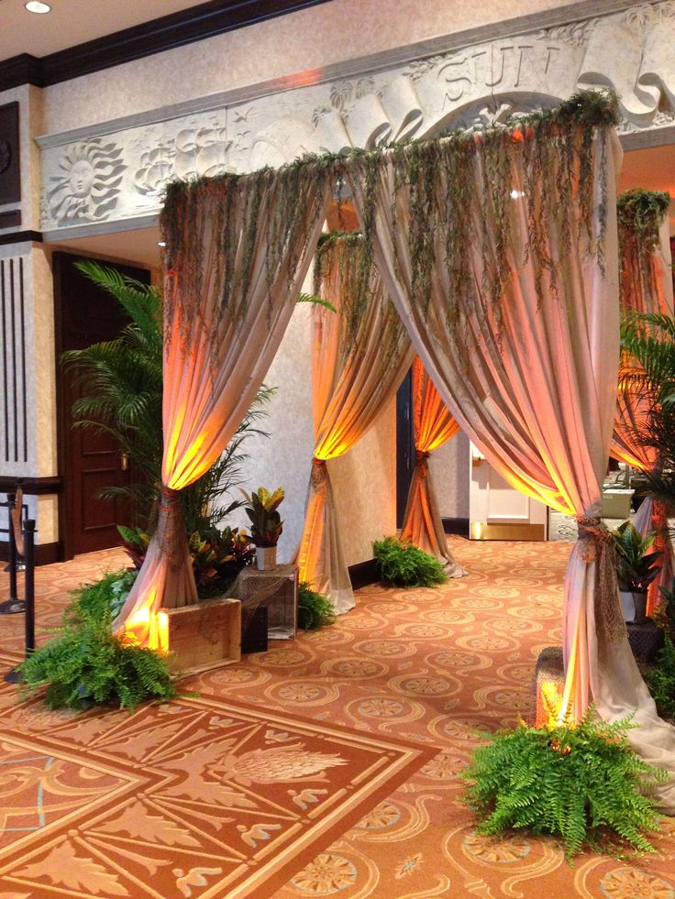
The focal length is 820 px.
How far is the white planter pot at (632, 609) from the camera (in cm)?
375.4
